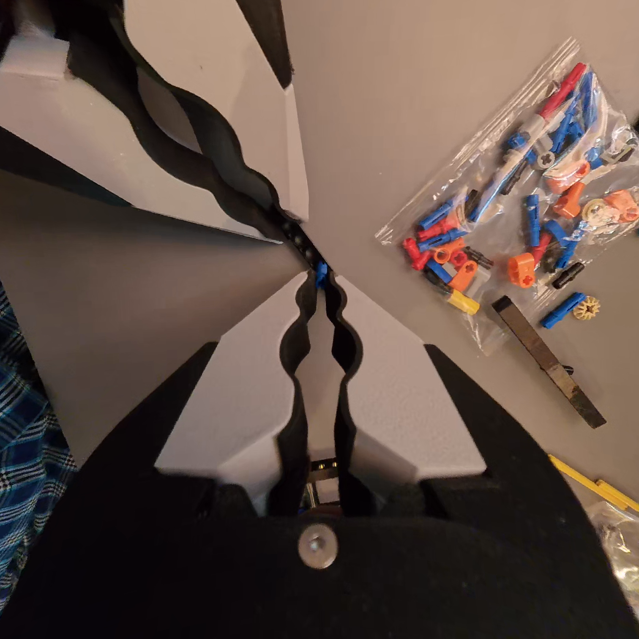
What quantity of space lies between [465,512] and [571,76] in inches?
6.82

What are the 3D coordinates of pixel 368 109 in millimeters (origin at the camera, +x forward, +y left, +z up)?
(144, -21, 91)

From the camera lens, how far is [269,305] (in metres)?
0.110

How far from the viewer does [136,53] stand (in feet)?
0.251

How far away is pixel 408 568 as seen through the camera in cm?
4.8

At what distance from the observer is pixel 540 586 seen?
0.046 meters

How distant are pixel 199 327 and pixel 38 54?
0.380 ft

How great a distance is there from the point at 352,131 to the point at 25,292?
6.67 inches

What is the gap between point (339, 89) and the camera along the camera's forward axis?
14.1cm

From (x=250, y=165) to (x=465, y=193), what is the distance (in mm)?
100

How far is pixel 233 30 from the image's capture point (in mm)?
78

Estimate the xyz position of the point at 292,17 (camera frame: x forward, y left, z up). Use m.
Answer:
(0.131, 0.011, 0.120)

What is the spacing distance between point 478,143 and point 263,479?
0.517 feet

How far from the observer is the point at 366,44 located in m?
0.136

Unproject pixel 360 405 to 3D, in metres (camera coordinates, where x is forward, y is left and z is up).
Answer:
(0.077, -0.009, -0.019)

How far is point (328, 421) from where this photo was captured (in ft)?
0.638

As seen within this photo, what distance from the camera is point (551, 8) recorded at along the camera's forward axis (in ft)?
0.440
